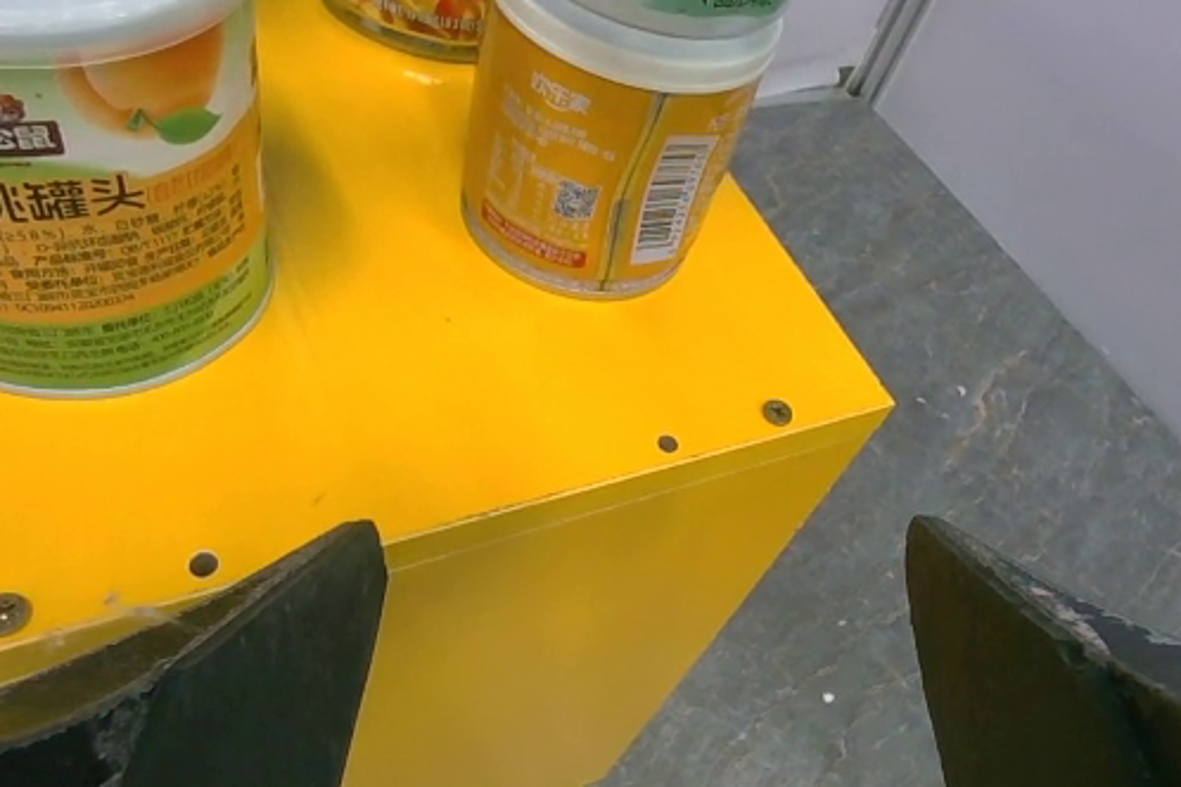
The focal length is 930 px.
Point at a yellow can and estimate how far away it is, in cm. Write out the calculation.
Pixel: (605, 122)
Opposite edges: (475, 94), (723, 174)
Size in the image = √((723 - 475)² + (174 - 94)²) = 261 px
Real size ≈ 6.1 cm
Depth = focal length · real size / size in the image = 930 · 6.1 / 261 = 21.7 cm
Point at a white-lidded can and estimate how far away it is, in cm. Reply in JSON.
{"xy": [74, 216], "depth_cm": 15.3}
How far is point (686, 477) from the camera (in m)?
0.23
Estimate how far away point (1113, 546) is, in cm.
72.4
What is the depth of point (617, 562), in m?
0.25
